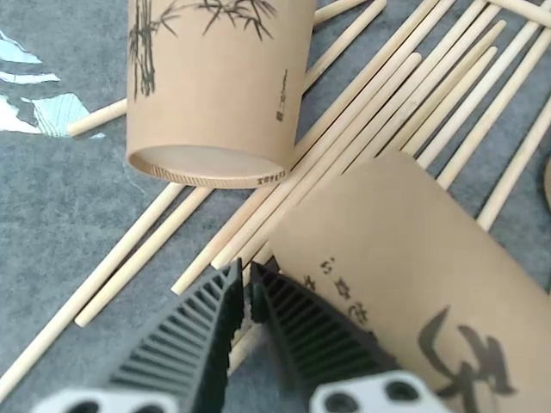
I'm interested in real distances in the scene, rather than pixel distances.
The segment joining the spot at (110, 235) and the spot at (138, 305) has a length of 2.7 centimeters.
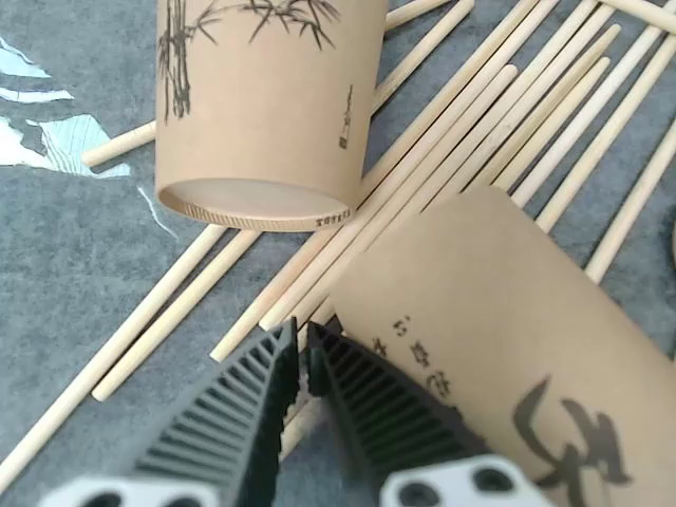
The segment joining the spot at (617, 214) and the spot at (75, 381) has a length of 16.4 centimeters.
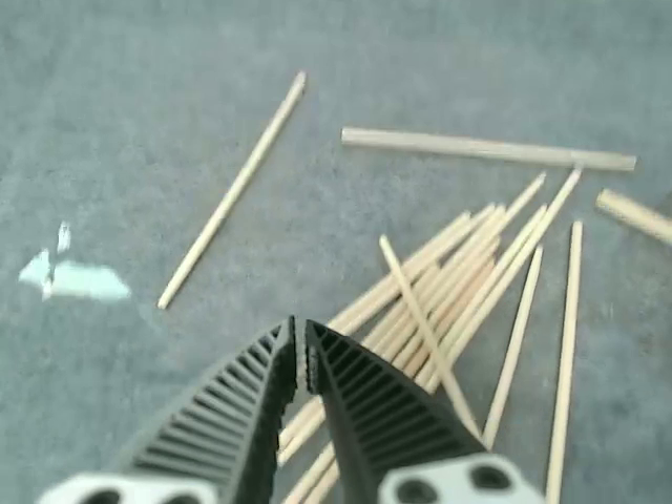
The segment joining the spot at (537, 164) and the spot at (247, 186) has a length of 15.6 centimeters.
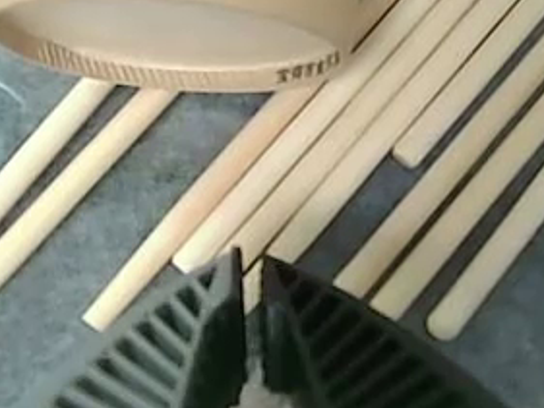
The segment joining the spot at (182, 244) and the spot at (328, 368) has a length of 4.9 centimeters.
